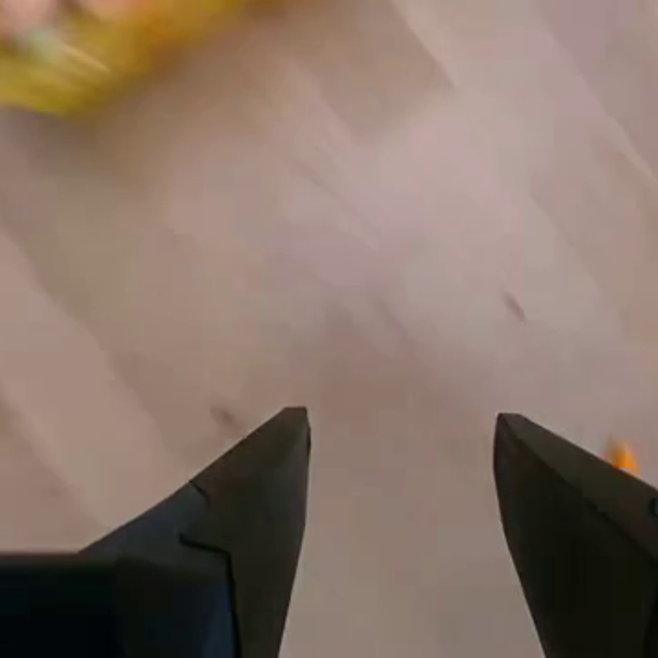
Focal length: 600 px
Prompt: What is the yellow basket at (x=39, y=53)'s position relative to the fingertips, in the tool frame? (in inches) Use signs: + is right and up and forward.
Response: (-5.3, +3.1, +6.3)

